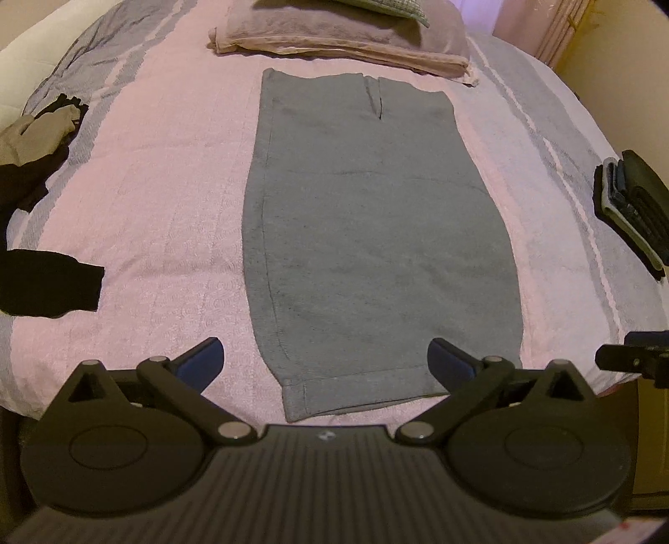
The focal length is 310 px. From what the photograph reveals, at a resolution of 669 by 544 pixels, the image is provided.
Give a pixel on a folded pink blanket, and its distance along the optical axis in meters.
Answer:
(334, 37), 0.611 meters

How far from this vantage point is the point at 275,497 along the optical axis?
0.046m

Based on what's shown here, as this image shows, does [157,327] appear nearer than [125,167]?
Yes

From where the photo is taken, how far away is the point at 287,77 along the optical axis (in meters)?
0.601

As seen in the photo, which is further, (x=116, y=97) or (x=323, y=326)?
(x=116, y=97)

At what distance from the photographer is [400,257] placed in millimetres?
451

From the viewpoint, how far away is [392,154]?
0.535m

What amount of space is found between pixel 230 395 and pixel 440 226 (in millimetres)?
397

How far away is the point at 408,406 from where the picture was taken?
368 mm

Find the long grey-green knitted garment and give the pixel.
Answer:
(368,234)

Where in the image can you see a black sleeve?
[45,285]

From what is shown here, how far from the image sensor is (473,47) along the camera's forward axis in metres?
0.852

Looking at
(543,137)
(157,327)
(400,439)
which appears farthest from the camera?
(543,137)

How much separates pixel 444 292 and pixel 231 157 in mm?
407

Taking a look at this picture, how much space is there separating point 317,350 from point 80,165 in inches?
23.31

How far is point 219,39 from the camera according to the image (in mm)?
586

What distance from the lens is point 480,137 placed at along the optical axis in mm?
609

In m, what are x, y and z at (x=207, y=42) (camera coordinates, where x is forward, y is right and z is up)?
(0.660, -0.367, 0.696)

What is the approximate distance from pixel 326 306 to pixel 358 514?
0.367 meters

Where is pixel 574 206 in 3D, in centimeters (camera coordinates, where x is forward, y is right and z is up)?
(58.1, 58.7, 18.3)
